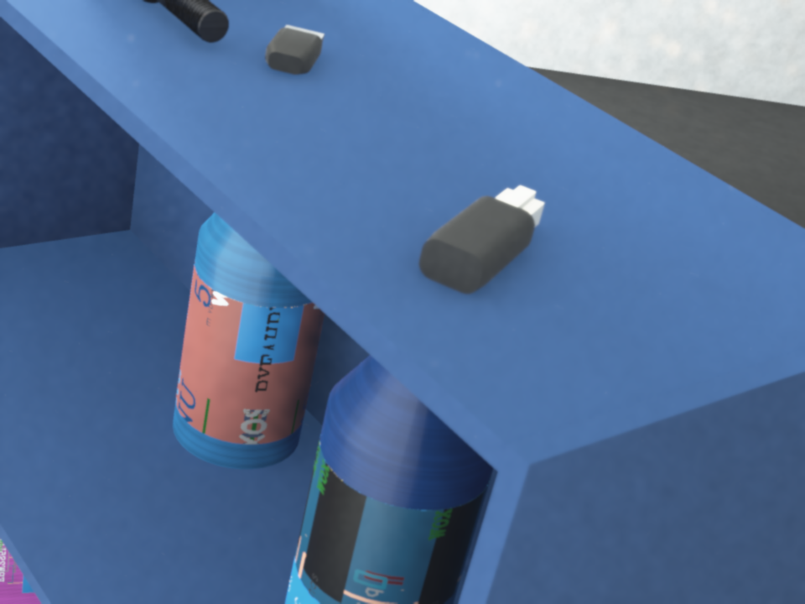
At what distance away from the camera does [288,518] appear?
1.863 ft

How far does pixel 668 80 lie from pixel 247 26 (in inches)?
145.65

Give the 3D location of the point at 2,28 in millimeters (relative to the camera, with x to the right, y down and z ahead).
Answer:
(-208, -142, 652)

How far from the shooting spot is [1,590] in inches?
27.13

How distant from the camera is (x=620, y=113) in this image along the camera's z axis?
368.8 cm

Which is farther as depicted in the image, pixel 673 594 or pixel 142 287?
pixel 142 287

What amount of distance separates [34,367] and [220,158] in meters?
0.310

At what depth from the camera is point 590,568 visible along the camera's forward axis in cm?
30.0

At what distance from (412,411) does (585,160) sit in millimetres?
103

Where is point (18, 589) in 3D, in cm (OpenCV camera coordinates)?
(-21.2, 15.8, 69.2)

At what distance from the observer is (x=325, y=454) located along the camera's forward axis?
44.9cm

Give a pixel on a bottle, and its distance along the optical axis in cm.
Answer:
(243, 356), 55.9 cm

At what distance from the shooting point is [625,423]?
27.9 centimetres

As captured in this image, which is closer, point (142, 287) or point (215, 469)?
point (215, 469)

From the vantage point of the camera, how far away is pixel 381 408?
0.431 metres

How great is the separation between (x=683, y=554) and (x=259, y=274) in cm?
26.1

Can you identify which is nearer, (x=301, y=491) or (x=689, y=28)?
(x=301, y=491)

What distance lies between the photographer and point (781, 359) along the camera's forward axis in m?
0.320
